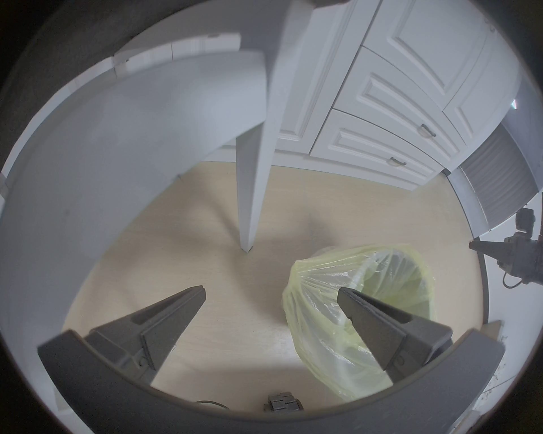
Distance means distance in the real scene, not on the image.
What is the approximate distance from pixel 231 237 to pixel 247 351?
300 millimetres

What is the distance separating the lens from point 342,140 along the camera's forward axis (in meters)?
0.42

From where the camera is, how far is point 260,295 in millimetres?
343

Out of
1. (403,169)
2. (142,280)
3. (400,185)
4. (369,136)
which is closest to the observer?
(142,280)

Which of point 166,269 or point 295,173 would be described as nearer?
point 166,269

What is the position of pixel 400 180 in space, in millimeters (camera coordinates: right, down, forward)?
(692, -198, 612)

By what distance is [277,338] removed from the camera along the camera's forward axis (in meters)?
0.30

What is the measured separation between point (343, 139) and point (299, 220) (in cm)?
30.8

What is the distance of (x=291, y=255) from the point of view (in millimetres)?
404

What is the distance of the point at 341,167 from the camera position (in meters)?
0.55

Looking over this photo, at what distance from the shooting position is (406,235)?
528mm

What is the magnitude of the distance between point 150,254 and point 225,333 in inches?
11.32

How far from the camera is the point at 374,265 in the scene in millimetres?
178

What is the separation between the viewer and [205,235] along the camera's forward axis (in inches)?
15.16

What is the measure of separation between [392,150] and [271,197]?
51.3cm

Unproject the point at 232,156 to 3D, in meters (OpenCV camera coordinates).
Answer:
(-0.139, -0.216, 0.486)

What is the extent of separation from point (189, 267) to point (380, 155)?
2.467 feet

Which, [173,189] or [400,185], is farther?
[400,185]

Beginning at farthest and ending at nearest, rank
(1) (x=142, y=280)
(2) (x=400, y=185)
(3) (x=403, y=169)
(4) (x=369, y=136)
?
(2) (x=400, y=185), (3) (x=403, y=169), (4) (x=369, y=136), (1) (x=142, y=280)

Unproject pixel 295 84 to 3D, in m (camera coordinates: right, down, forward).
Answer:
(0.057, -0.317, 0.273)

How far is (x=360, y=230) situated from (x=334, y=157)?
285mm

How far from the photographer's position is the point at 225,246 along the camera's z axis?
383mm
